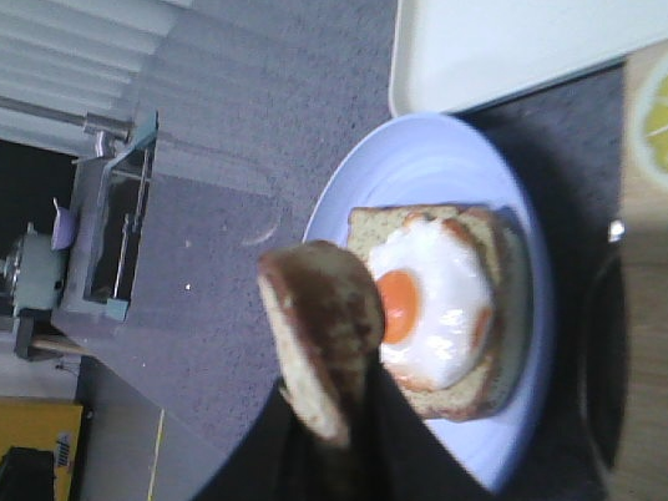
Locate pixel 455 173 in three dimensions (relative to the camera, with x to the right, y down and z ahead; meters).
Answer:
(0.062, -0.039, 0.315)

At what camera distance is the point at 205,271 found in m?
0.687

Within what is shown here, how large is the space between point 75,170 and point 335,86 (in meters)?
1.691

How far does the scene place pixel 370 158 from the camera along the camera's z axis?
0.370 metres

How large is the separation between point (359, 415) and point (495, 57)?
271 mm

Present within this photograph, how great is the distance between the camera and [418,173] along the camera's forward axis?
344mm

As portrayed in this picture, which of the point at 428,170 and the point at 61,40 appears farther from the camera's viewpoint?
the point at 61,40

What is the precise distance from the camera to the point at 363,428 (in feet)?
0.306

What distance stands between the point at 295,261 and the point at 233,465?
34 millimetres

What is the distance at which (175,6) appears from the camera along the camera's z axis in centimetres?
101.3

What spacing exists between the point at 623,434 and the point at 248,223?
43.1 cm

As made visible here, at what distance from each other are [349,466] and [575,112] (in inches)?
9.03

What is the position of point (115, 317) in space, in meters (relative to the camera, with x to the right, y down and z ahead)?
(-0.378, 0.115, 1.058)

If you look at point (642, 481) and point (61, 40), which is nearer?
point (642, 481)

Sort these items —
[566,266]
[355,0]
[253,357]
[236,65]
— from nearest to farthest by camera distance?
1. [566,266]
2. [355,0]
3. [253,357]
4. [236,65]

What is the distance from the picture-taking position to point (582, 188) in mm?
264

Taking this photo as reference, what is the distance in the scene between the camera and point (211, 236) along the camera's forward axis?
0.690 m

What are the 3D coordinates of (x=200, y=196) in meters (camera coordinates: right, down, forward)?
(-0.164, -0.066, 0.751)

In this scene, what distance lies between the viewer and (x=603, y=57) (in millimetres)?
250

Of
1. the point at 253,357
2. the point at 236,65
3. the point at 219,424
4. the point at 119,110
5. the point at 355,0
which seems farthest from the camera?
the point at 119,110

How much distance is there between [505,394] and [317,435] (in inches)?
7.40

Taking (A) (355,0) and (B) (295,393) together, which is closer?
(B) (295,393)

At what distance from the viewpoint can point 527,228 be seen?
0.254 m
